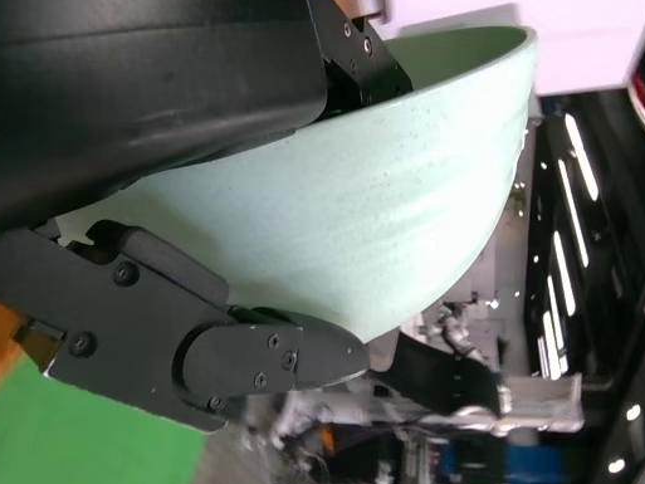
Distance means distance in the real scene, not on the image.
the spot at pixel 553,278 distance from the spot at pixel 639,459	7ft
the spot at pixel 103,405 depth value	2ft
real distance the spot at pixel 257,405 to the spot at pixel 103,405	6ft
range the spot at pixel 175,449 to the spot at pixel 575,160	20ft
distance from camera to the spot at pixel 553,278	19ft
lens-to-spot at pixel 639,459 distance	17ft
